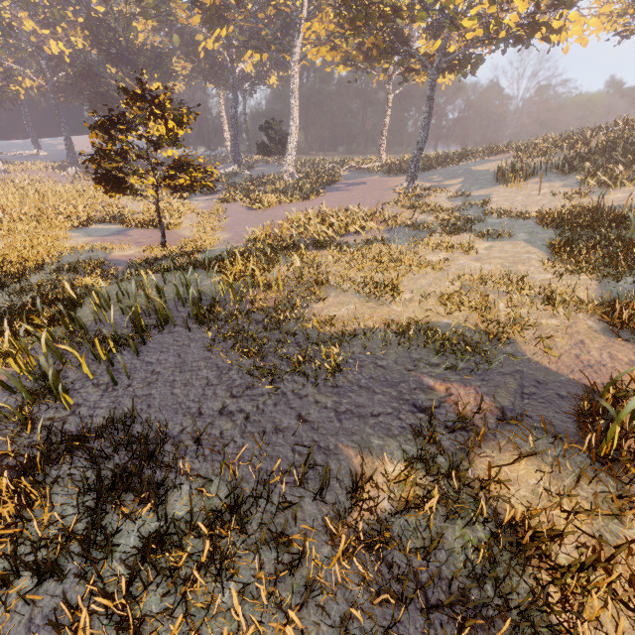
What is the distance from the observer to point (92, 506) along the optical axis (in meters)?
4.48

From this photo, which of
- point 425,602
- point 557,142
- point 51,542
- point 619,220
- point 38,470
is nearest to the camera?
point 425,602

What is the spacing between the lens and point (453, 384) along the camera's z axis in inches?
226

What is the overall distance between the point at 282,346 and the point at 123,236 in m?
17.5

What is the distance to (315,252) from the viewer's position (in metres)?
12.9

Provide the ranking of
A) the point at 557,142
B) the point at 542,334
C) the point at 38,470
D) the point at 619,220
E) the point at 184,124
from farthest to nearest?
the point at 557,142
the point at 184,124
the point at 619,220
the point at 542,334
the point at 38,470

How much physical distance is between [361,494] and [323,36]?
137 ft

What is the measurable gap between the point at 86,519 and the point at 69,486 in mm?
758

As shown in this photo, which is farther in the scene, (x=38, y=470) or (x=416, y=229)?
(x=416, y=229)

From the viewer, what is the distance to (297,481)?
176 inches

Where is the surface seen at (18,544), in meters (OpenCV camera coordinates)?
(-3.90, 2.96, 4.14)

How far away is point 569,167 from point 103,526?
26.4m

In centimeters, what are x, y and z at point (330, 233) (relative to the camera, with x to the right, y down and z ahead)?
(61, -379, 1435)

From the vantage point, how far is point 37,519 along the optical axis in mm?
4152

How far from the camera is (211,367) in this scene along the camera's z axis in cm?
709

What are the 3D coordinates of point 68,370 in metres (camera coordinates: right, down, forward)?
(-5.90, 1.26, 7.53)

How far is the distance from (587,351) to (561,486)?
127 inches

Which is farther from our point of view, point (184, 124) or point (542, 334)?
point (184, 124)

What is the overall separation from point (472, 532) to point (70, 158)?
72174 mm

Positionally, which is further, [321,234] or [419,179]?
[419,179]

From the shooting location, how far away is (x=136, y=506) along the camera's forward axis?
173 inches

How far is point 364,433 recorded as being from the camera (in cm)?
505

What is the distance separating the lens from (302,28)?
30844mm
